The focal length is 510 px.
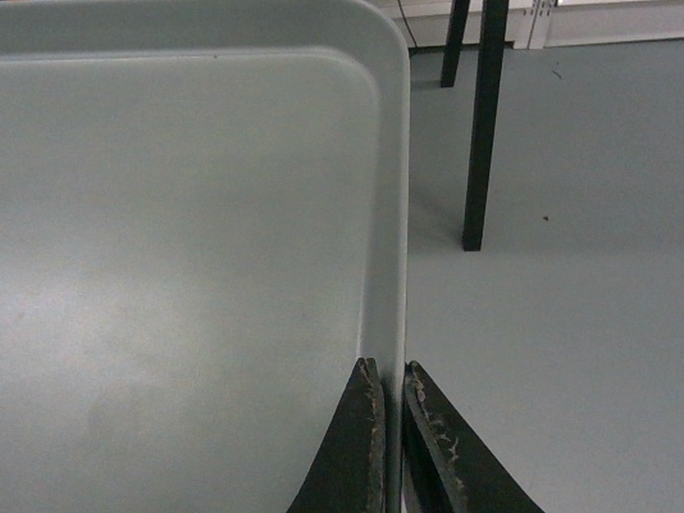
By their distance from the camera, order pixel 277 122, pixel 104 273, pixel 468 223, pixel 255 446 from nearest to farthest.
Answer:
pixel 255 446, pixel 104 273, pixel 277 122, pixel 468 223

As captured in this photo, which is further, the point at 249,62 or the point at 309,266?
the point at 249,62

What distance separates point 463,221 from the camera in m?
1.132

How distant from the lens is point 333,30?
0.499ft

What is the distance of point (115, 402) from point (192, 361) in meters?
0.018

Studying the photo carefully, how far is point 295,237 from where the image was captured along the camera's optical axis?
0.123m

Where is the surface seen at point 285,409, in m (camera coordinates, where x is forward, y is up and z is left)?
(0.102, -0.031, 0.011)

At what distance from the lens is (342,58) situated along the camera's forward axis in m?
0.152

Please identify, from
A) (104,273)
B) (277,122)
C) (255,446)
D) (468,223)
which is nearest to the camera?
(255,446)

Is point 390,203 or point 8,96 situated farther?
point 8,96

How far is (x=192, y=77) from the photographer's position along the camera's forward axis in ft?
0.507

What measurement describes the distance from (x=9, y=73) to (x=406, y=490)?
163 millimetres

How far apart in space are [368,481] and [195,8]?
144mm

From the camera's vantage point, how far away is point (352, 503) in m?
0.064

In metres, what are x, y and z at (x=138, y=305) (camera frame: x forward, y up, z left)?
(0.116, -0.011, 0.047)

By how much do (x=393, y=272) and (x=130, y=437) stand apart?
0.066m

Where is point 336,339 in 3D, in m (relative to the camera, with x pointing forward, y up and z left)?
(0.109, -0.018, 0.001)

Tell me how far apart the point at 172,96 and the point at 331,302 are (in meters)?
0.084

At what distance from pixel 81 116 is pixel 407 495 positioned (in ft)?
0.442

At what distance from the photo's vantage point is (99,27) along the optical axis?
0.149 m

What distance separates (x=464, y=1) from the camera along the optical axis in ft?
3.665

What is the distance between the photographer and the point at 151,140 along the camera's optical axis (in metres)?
0.144
